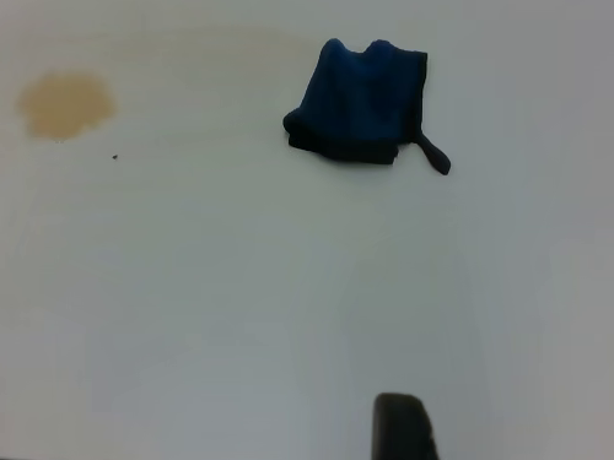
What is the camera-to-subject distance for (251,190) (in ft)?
1.893

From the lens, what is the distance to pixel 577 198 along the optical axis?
0.580 metres

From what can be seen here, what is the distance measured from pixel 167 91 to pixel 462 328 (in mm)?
311

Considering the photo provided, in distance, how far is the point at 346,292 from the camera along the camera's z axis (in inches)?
20.90

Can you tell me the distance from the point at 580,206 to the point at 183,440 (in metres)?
0.338

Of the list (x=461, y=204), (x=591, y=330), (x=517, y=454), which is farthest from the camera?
(x=461, y=204)

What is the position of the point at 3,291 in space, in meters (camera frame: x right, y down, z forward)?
(-0.216, 0.044, 0.524)

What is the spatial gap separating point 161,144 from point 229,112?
0.063 m

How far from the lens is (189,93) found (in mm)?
630

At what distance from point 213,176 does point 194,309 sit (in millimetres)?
117

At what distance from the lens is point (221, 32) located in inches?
26.37

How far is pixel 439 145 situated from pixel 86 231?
0.284 m

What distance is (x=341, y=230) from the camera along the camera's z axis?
56.0cm

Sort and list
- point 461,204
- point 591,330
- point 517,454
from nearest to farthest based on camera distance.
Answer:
point 517,454 → point 591,330 → point 461,204

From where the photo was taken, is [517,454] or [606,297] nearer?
[517,454]

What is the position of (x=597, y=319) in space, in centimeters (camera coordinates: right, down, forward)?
(19.9, 6.2, 52.6)

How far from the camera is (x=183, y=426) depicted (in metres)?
0.476

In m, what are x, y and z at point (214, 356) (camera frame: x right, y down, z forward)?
(-0.063, 0.086, 0.502)

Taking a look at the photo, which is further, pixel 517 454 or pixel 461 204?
pixel 461 204

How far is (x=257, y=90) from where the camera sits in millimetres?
633

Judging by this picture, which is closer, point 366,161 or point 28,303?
point 28,303

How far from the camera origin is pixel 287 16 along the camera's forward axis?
682 millimetres

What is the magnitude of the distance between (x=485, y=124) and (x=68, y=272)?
1.144 ft
